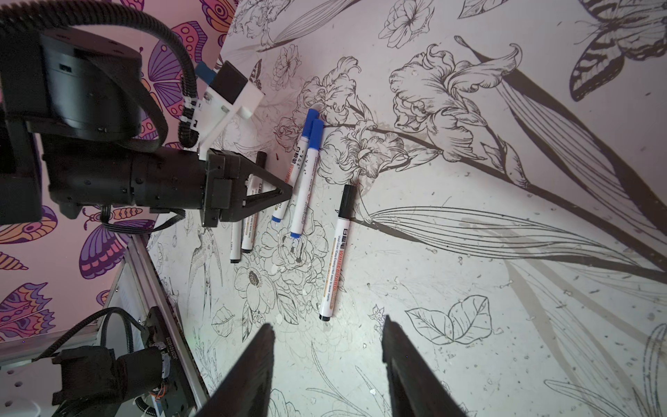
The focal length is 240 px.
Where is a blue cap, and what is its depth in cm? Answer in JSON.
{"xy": [313, 113], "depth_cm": 29.1}
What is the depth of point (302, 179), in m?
0.29
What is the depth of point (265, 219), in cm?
33.1
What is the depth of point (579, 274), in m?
0.16
